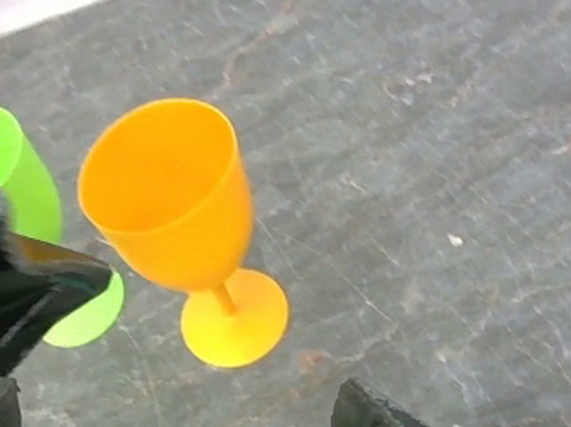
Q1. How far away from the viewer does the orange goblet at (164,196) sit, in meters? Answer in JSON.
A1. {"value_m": 0.403}

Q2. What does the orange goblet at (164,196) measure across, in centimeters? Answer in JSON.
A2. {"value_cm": 7.1}

